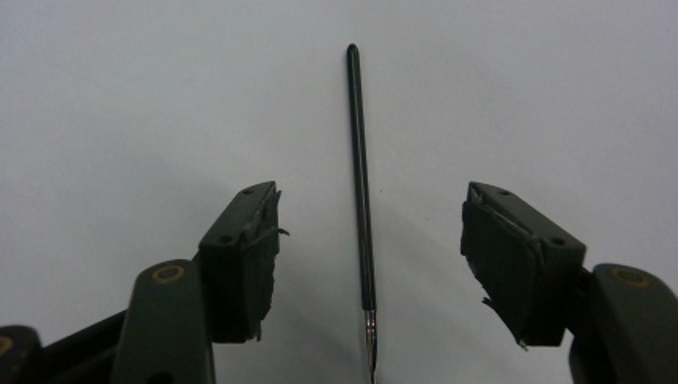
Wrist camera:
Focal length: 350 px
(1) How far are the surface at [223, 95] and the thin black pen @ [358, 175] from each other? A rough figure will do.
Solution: 7 cm.
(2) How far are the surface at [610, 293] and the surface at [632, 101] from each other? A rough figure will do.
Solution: 14 cm.
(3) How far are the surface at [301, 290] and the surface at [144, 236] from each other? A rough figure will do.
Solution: 7 cm.
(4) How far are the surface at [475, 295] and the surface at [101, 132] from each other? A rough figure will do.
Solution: 18 cm.
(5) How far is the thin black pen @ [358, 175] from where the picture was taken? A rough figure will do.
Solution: 15 cm.
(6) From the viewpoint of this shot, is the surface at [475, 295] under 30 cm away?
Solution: Yep.
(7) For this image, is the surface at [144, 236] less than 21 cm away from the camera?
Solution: Yep.
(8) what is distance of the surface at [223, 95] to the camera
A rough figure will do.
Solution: 16 cm.
